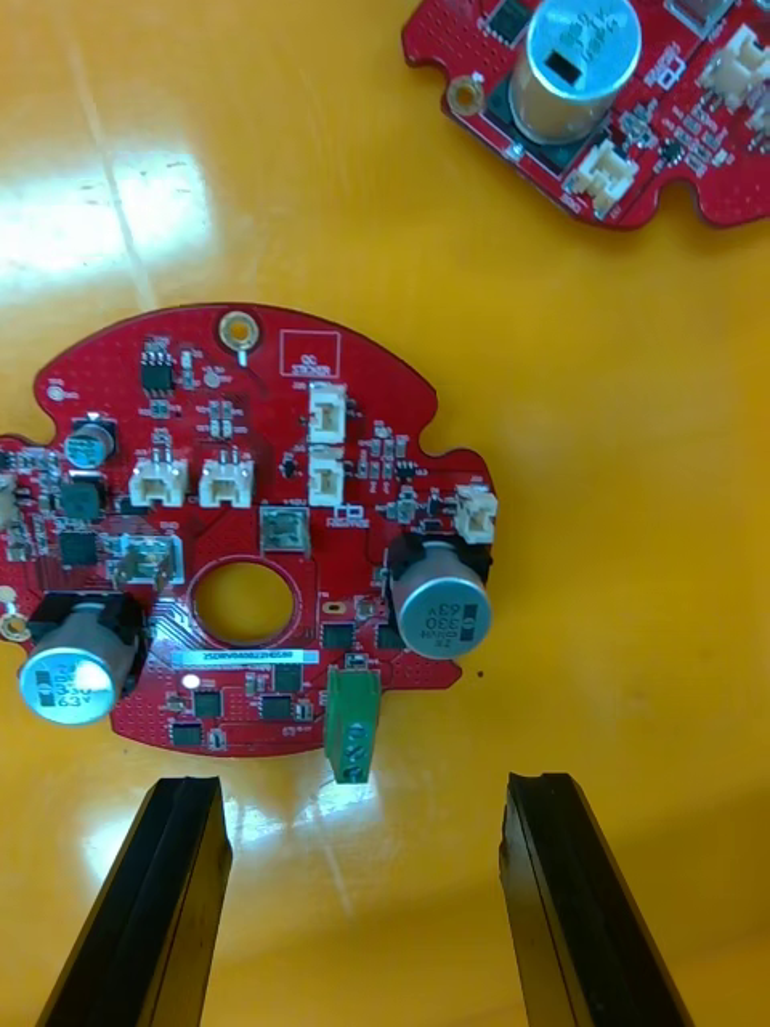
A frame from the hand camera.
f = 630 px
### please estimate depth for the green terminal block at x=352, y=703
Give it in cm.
~11.9 centimetres

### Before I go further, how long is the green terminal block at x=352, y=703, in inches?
~0.8 inches

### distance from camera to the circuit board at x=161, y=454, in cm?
~10.6 centimetres

